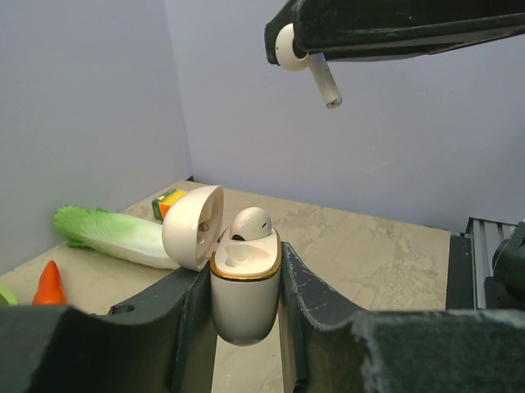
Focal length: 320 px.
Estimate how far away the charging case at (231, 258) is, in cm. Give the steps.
Physical span ≈ 5.4 cm
Edge pixels: (189, 191), (273, 323)
Span in pixels = √((273 − 189)² + (323 − 191)²) = 156 px
Depth = focal length × physical span / span in pixels = 320 × 5.4 / 156 = 11.1 cm
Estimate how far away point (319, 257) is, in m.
0.570
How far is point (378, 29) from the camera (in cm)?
10.1
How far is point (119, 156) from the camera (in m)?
0.742
